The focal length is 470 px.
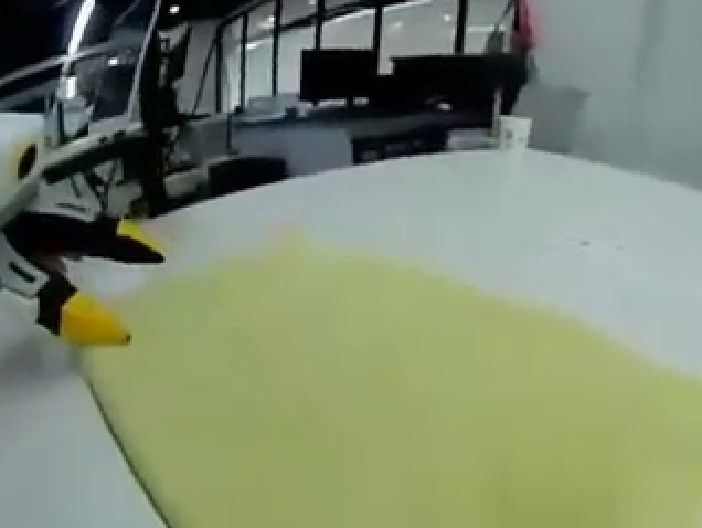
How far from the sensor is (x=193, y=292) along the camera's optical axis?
34.0 cm

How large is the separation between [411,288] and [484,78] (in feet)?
8.129

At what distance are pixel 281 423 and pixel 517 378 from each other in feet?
0.362

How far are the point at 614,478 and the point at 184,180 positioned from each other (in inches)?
180.27

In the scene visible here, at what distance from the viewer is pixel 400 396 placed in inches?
7.85

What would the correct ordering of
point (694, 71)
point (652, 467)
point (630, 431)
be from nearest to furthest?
point (652, 467)
point (630, 431)
point (694, 71)

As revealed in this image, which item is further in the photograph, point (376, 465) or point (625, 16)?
point (625, 16)

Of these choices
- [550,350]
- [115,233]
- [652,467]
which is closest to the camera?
[652,467]

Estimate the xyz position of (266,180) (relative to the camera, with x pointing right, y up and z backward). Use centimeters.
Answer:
(-49.7, 48.4, -261.0)

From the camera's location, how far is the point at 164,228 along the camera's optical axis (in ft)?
1.807

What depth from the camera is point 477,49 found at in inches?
133.64

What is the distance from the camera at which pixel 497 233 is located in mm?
415

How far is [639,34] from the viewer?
1876 mm

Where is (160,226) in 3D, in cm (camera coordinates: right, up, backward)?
(-24.6, 5.9, -56.4)

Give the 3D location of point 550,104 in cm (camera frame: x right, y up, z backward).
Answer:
(96.6, 89.0, -222.4)

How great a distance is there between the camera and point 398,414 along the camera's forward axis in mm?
188

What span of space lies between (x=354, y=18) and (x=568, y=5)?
8.969 ft

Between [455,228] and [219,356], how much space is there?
0.859 feet

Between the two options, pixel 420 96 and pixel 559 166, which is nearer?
pixel 559 166

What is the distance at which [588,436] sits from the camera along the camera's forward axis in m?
0.160

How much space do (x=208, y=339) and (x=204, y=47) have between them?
6152 millimetres

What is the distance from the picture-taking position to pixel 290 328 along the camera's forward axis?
0.887ft

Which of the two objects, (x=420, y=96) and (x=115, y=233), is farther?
(x=420, y=96)
